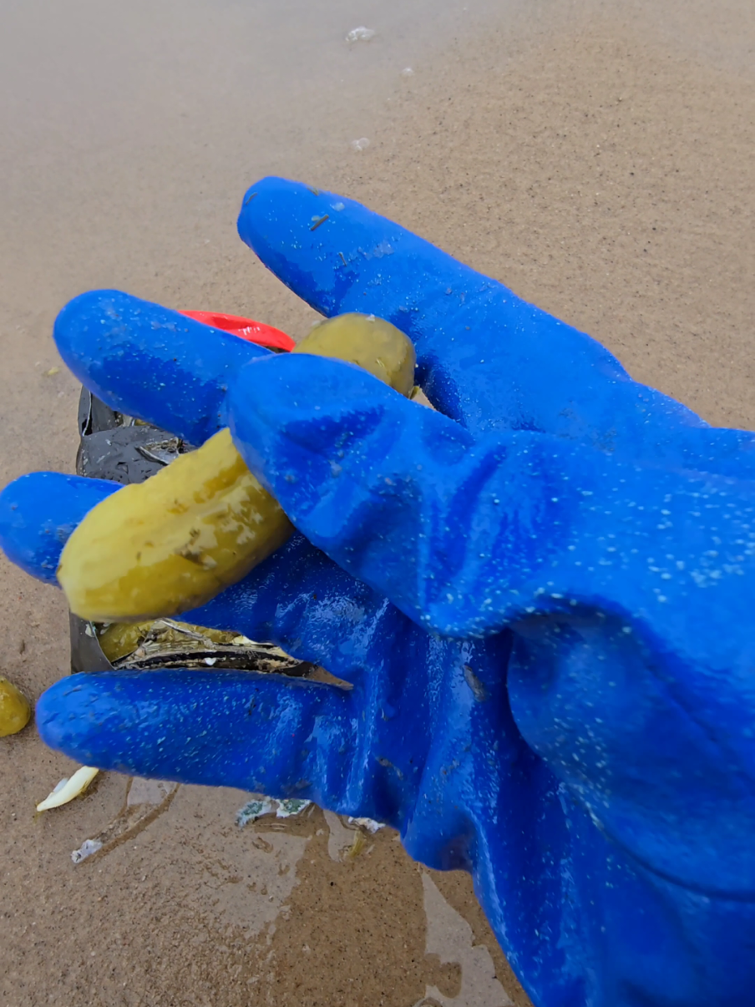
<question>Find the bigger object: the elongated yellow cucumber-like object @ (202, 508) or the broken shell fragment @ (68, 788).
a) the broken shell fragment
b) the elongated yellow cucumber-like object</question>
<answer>b</answer>
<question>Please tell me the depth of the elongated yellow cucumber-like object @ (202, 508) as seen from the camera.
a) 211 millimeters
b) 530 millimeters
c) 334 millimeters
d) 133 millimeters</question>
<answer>a</answer>
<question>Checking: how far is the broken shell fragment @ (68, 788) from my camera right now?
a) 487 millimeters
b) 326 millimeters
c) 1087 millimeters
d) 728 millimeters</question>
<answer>b</answer>
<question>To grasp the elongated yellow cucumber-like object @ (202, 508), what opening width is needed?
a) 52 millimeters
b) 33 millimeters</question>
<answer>b</answer>
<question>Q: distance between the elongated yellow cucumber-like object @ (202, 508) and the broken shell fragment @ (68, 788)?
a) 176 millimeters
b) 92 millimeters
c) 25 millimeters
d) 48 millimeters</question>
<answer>a</answer>
